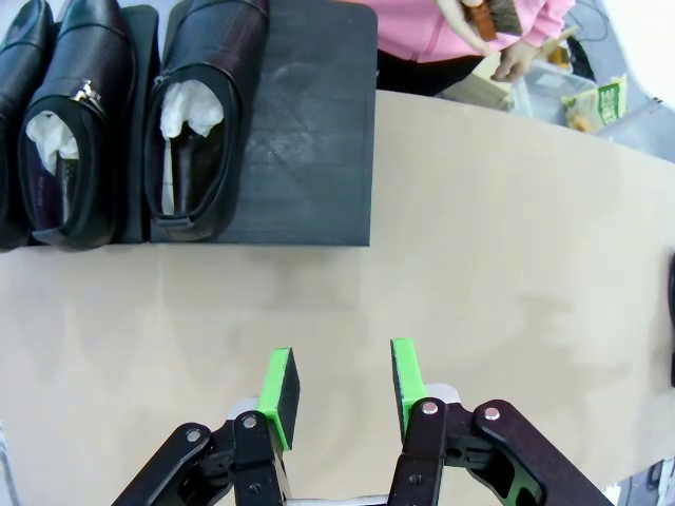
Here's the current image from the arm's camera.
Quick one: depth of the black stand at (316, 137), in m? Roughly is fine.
0.35 meters.
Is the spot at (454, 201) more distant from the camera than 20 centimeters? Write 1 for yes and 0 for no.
1
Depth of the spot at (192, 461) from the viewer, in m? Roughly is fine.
0.09 meters.
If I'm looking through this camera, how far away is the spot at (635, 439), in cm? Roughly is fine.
48 centimeters.
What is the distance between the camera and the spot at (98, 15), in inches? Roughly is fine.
10 inches.
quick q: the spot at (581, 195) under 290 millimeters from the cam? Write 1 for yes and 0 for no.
0
